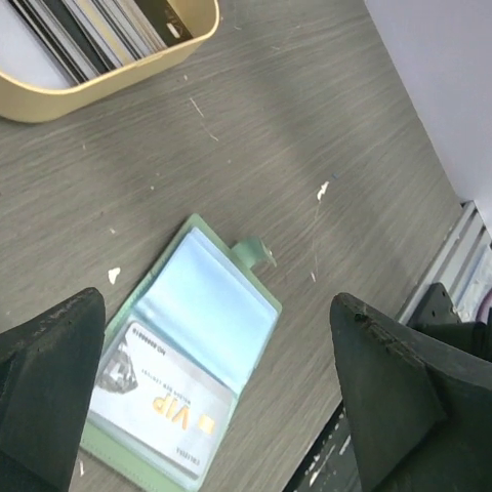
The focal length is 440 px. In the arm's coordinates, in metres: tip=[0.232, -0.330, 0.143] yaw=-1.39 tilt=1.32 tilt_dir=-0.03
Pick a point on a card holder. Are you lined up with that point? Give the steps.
Card holder: pixel (200, 308)
Spot straight below the gripper: (74, 348)
Gap right in the image ≈ 0.077 m
Gap up in the image ≈ 0.032 m
Image right, in the arm's axes = (cos(yaw), sin(yaw)) = (cos(-1.39), sin(-1.39)) = (0.180, -0.984)
Image up, in the arm's axes = (-sin(yaw), cos(yaw)) = (0.984, 0.180)
Move = gap right * image right + gap up * image up = 0.077 * (0.180, -0.984) + 0.032 * (0.984, 0.180) = (0.045, -0.070) m
Target = tip + move = (0.232, -0.330) + (0.045, -0.070) = (0.277, -0.400) m
Length of the move = sqrt(0.045^2 + (-0.070)^2) = 0.083 m
Lined up (within 0.02 m)? 0.083 >= 0.02, so no
